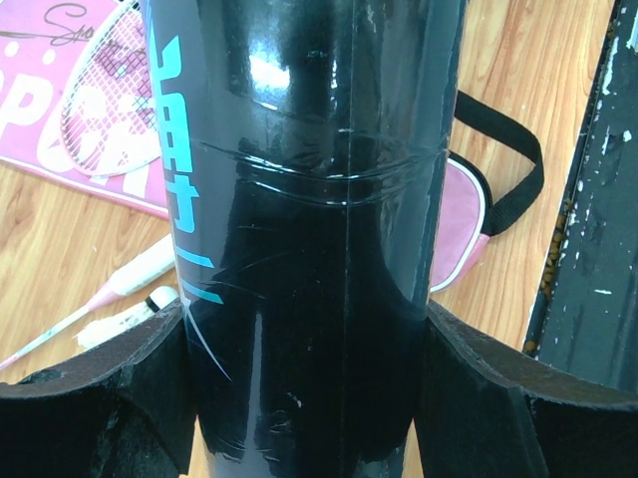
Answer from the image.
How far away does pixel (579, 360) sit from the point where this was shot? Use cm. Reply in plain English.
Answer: That's 27.0 centimetres.
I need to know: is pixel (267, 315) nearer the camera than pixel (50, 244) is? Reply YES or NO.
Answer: YES.
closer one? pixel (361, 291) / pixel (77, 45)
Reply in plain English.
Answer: Pixel (361, 291).
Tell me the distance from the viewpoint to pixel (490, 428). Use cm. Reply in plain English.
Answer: The camera is 6.6 centimetres from pixel (490, 428).
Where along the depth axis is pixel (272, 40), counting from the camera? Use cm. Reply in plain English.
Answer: Estimated at 7.2 centimetres.
